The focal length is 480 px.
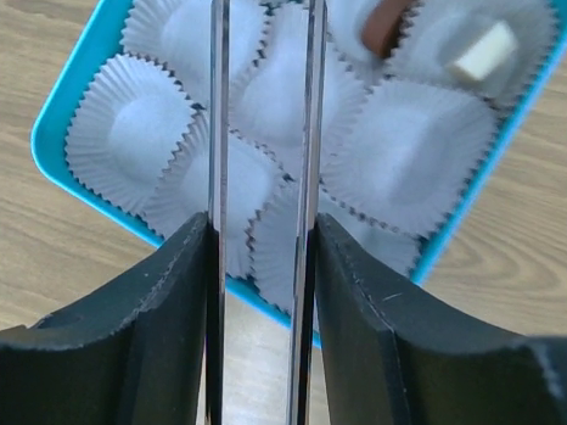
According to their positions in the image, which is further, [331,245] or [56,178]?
[56,178]

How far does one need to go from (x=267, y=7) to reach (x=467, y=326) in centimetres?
21.1

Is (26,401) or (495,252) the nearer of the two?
(26,401)

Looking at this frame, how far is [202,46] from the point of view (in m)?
0.23

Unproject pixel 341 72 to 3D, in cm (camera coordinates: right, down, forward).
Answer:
(2.8, -6.8, 23.6)

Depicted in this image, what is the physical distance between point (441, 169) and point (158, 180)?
0.14 m

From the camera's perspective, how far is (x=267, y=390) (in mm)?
253

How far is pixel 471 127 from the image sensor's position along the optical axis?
0.23 meters

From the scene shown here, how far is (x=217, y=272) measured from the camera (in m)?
0.12

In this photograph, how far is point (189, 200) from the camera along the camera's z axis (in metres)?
0.23

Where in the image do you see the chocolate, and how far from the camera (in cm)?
(391, 22), 23.4 cm

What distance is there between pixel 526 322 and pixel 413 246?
7.9cm

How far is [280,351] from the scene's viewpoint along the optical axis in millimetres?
254

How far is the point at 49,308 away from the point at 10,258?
38 millimetres

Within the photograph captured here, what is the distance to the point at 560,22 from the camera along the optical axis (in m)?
0.22

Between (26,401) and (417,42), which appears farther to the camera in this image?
(417,42)

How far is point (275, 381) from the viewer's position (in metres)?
0.25

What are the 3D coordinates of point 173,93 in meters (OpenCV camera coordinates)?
(-0.054, -0.058, 0.232)
